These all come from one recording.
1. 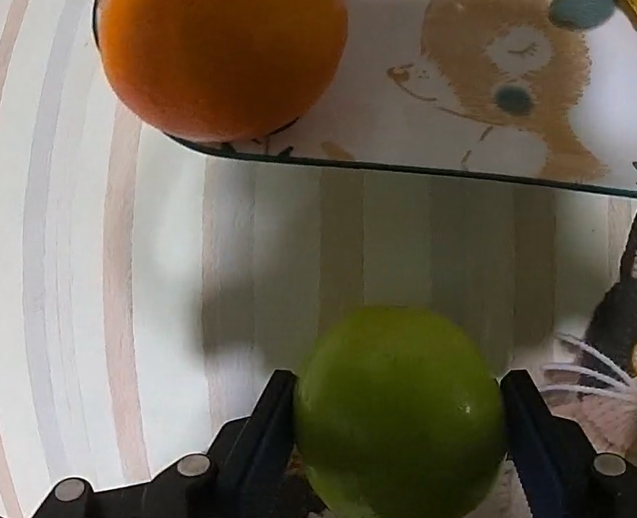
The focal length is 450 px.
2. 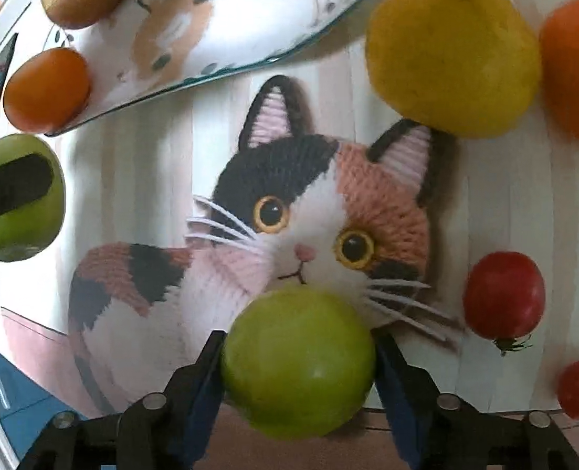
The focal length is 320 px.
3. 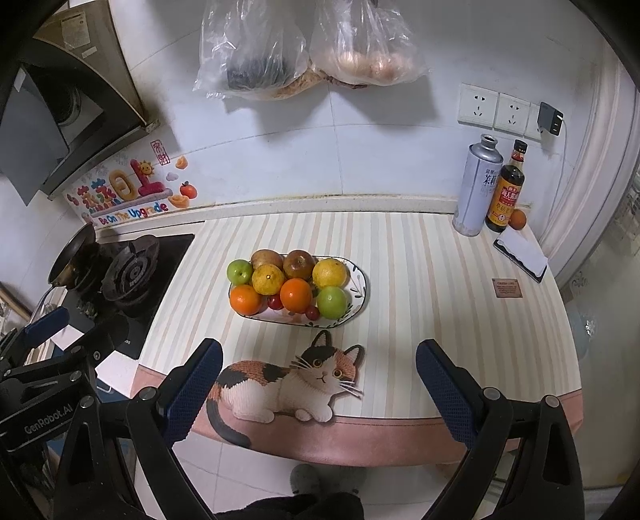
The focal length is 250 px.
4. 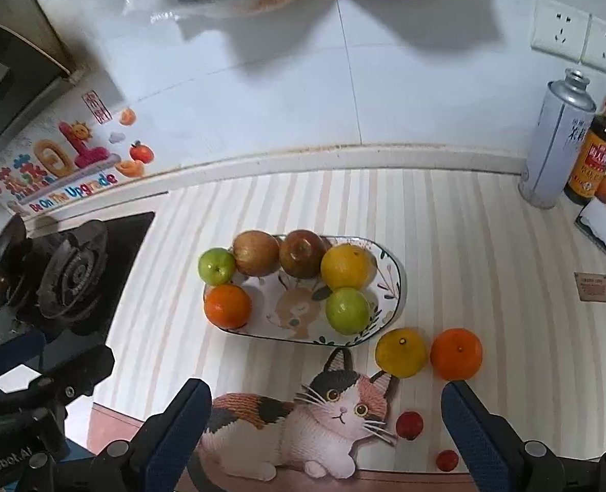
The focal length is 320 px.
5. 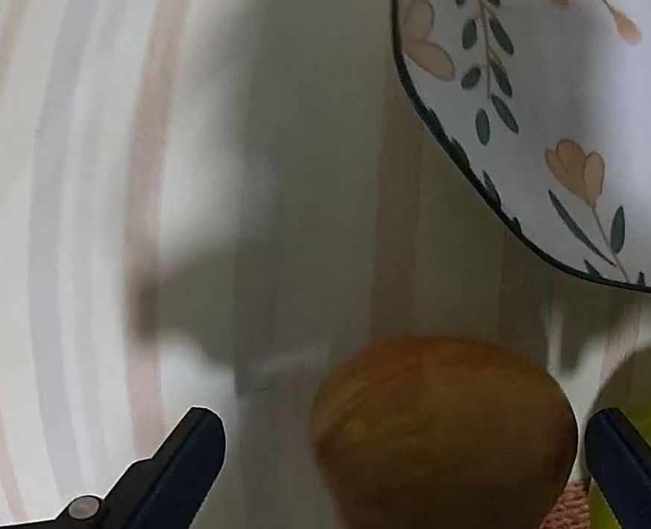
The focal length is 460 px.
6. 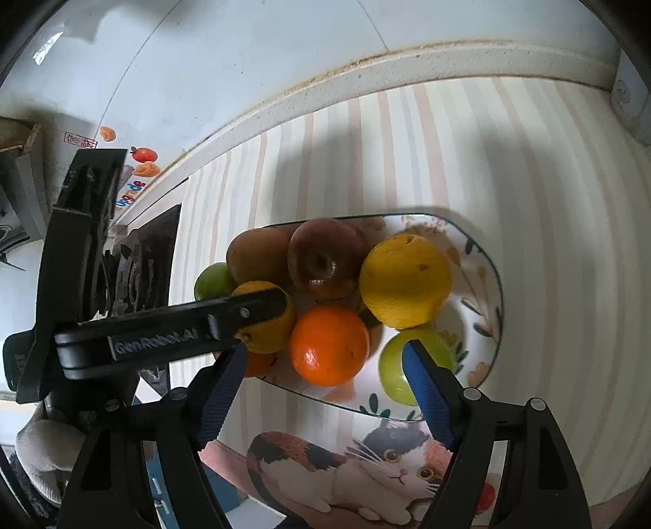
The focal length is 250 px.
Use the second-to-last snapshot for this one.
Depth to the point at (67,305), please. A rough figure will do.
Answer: ~5 in
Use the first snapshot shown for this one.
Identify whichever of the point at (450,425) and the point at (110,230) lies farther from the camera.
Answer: the point at (110,230)
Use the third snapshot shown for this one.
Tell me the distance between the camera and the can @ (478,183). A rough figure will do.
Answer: ~16 in
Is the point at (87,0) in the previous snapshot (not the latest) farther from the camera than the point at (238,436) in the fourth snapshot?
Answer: no
